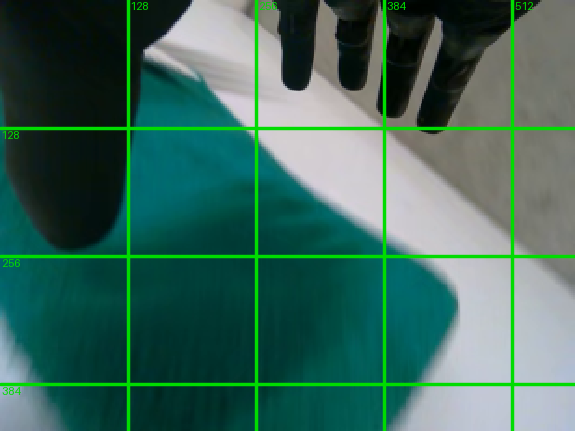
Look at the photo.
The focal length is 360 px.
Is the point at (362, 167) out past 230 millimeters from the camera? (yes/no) Yes
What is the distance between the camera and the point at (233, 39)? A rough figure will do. About 602 millimeters
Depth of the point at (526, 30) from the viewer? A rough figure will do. About 528 millimeters
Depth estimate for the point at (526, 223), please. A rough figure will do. About 553 millimeters
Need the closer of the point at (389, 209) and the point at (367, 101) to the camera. The point at (389, 209)
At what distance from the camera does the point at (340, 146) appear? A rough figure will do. About 471 millimeters
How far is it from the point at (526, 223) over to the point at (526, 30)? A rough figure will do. About 292 millimeters
